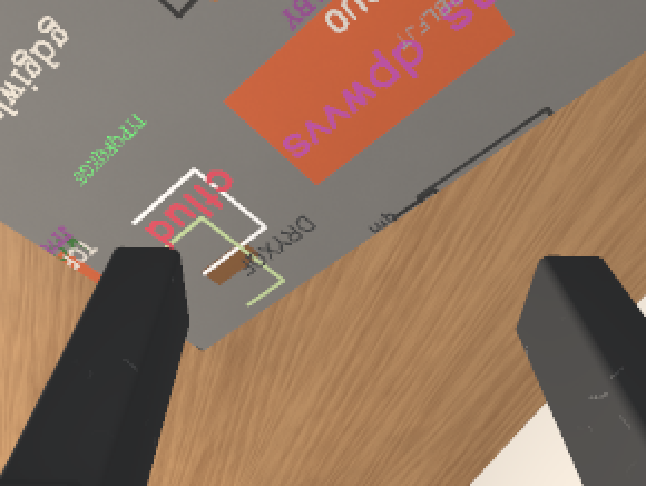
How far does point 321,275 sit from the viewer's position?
0.510 ft

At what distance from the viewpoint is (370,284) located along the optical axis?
0.518ft

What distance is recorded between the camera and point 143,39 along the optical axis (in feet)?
0.316

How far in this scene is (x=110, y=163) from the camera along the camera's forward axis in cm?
11.6

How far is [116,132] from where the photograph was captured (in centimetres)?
11.0

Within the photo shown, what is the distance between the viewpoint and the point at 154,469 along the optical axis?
22.6 cm

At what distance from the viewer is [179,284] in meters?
0.090
